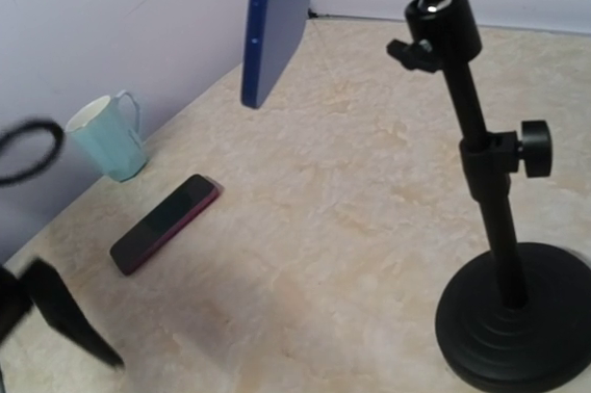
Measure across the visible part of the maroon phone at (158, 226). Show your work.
True size ≈ 15.0 cm
Endpoints: (116, 265), (211, 179)
Size in the image = √((211 - 116)² + (265 - 179)²) = 128 px
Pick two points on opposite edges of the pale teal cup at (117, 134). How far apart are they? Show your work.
True size ≈ 12.4 cm
Endpoints: (90, 103), (144, 165)
Size in the image = √((144 - 90)² + (165 - 103)²) = 82 px
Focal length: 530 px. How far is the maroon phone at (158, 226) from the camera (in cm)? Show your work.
Depth = focal length · true size / size in the image = 530 · 15.0 / 128 = 62.1 cm
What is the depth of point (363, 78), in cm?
67.3
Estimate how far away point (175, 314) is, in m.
0.491
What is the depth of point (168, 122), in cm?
86.3
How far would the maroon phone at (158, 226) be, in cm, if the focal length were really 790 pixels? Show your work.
Depth = focal length · true size / size in the image = 790 · 15.0 / 128 = 92.6 cm
